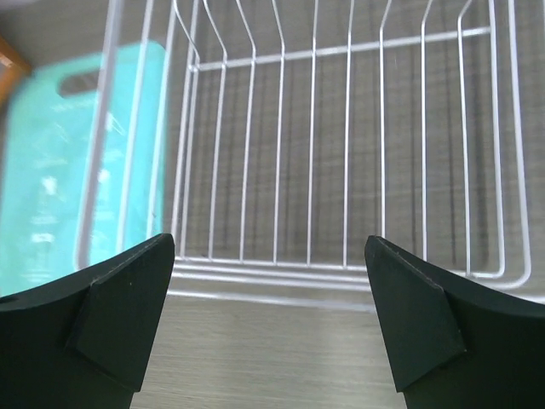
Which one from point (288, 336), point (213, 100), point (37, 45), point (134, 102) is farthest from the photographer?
point (37, 45)

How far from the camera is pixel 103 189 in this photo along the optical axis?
1.255ft

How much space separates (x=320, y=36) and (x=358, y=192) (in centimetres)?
16.4

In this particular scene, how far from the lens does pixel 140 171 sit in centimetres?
37.1

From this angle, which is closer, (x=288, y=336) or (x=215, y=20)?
(x=288, y=336)

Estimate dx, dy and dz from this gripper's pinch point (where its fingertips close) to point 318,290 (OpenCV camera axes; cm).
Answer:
(4.2, 5.8, 14.3)

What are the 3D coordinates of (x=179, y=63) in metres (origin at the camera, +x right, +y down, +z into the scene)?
(-0.108, -0.161, 0.379)

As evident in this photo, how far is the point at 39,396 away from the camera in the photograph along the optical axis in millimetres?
71

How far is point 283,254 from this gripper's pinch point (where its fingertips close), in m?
0.16

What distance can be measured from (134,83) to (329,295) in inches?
12.88

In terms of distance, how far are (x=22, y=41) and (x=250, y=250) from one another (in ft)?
1.50

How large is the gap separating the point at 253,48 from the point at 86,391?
34.0cm

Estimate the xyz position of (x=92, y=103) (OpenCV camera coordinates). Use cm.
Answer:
(-22.5, -12.4, 41.0)

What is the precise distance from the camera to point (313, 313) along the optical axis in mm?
290

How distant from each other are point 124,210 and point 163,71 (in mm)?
165

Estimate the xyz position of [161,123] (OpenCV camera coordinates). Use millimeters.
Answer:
(-126, -91, 373)

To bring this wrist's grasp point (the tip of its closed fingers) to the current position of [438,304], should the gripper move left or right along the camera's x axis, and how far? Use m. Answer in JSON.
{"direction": "right", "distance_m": 0.045}

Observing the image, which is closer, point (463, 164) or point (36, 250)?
point (463, 164)

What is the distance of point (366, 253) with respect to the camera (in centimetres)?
15.1

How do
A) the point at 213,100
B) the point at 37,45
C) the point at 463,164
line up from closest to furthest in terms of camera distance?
the point at 463,164 < the point at 213,100 < the point at 37,45

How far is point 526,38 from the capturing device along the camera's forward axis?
0.27 metres

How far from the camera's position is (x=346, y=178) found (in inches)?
11.78

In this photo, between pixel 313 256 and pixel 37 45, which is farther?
pixel 37 45

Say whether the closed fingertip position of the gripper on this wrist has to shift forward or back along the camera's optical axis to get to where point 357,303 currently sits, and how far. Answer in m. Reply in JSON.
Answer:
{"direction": "forward", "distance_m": 0.132}

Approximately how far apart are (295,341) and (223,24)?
33.8 centimetres

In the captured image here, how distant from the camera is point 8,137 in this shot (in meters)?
0.45

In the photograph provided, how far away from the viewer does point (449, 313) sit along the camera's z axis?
0.258ft
